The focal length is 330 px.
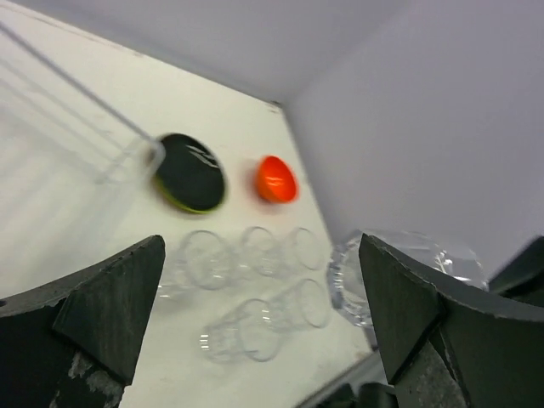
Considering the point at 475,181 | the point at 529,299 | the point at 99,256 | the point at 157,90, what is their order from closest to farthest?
the point at 529,299 → the point at 99,256 → the point at 157,90 → the point at 475,181

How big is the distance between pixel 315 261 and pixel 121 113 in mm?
500

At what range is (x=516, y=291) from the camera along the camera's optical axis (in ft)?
0.78

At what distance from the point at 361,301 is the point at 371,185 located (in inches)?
26.21

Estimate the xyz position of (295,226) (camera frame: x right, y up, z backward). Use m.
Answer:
(0.041, -0.046, -0.767)

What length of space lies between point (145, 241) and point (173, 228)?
407mm

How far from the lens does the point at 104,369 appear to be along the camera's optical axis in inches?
3.84

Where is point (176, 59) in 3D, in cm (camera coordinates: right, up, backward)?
(-21.5, 31.2, -70.0)

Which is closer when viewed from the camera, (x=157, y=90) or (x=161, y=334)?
(x=161, y=334)

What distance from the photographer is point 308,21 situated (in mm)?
727

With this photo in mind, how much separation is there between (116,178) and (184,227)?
0.13 metres

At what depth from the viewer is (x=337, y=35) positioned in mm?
795

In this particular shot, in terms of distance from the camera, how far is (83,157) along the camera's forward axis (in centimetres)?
46.6

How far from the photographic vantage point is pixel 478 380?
68mm

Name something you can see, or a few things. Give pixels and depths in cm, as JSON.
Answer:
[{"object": "green plate", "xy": [182, 204], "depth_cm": 52.3}, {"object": "bowl", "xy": [275, 179], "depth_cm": 73.5}, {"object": "black plate", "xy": [191, 171], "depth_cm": 57.8}, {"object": "gripped cup", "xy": [349, 277], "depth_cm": 21.5}]

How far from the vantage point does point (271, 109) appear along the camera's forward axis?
36.51 inches

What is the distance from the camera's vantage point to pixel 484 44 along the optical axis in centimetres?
68.5

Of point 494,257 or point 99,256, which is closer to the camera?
point 99,256
